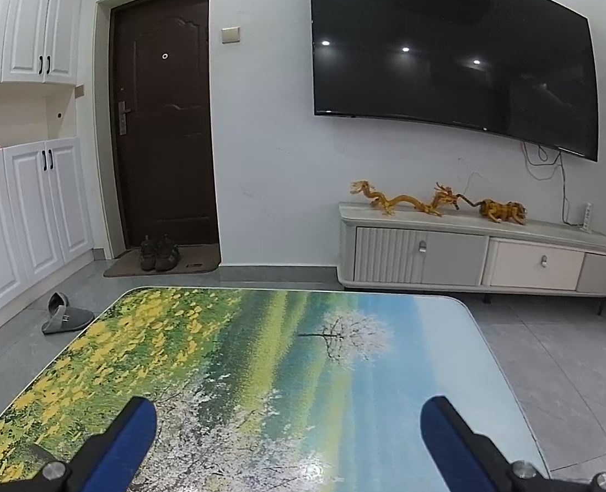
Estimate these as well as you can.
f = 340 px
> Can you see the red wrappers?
No
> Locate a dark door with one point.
(165, 124)
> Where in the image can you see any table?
(272, 383)
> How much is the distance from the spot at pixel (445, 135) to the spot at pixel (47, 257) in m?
2.31 meters
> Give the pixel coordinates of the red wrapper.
No red wrapper visible
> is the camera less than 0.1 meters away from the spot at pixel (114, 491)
Yes
